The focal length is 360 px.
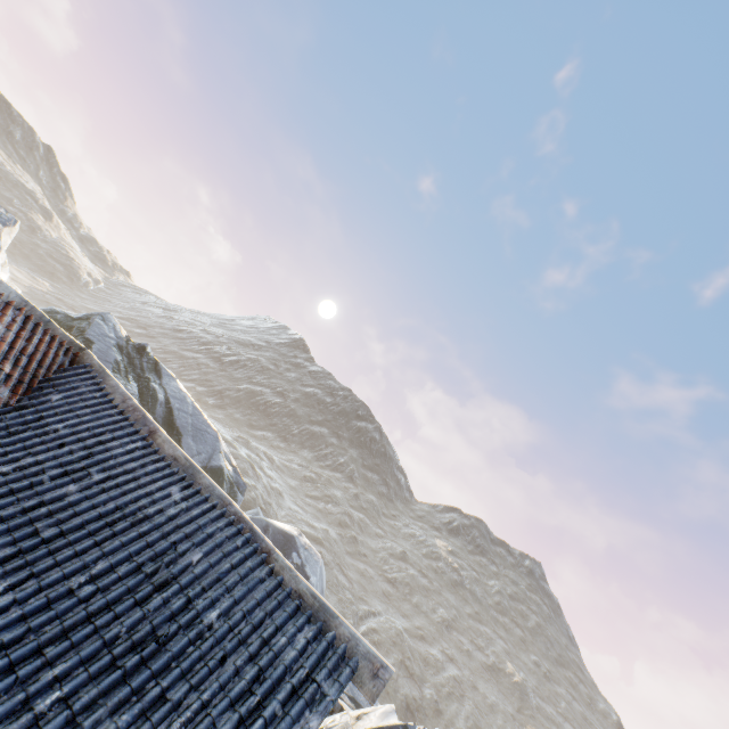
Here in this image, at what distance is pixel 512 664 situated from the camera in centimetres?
6025

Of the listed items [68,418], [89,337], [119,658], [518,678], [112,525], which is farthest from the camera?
[518,678]

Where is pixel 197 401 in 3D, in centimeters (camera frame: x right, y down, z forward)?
(-3551, 788, 7756)

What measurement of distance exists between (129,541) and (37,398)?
3328 mm

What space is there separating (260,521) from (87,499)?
2305 centimetres

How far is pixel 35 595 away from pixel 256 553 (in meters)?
2.33

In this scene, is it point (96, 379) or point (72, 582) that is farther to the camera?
point (96, 379)

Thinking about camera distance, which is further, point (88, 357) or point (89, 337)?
point (89, 337)

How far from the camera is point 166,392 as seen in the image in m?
21.7

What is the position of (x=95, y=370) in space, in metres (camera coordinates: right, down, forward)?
(-5.19, 0.12, 7.02)

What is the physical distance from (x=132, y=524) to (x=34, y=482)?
143 cm

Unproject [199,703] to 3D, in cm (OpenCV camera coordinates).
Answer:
(-161, 331, 356)

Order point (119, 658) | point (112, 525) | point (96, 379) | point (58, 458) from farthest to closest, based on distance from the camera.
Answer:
point (96, 379) → point (58, 458) → point (112, 525) → point (119, 658)

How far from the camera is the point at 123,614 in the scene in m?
3.97

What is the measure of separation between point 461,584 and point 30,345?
86.7 m

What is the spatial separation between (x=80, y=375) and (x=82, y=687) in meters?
5.20

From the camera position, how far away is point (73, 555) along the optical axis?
4.27 meters

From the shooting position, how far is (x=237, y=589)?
461 centimetres

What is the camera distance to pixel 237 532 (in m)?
5.20

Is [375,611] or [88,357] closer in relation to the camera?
[88,357]

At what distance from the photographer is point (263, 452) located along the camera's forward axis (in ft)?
219

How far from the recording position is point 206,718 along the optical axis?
3.50 meters

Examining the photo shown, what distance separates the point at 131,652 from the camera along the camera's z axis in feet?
12.3
